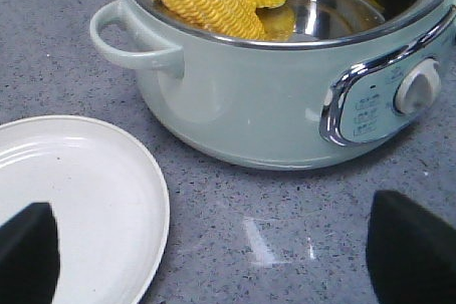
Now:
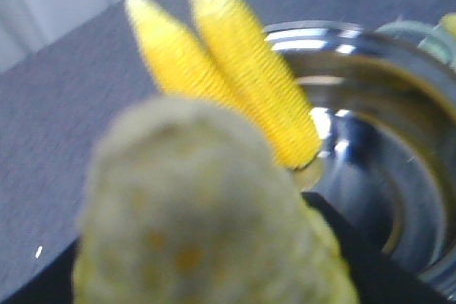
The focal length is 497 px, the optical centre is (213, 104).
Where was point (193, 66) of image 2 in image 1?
out of view
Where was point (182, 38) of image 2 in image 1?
out of view
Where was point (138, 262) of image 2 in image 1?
moved
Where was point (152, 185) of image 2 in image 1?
out of view
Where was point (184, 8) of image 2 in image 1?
out of view
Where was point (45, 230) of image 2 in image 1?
[29, 54]
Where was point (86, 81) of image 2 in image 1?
out of view
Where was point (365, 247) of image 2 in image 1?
on the gripper
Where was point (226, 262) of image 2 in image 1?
out of view
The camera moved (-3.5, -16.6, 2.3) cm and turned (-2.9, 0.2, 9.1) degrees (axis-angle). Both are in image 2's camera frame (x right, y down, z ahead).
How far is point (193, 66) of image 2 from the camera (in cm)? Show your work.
In image 1: out of view, so can't triangulate
Depth by eye ≈ 34.2 cm
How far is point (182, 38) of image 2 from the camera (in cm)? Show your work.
In image 1: out of view, so can't triangulate
Depth by eye ≈ 34.2 cm
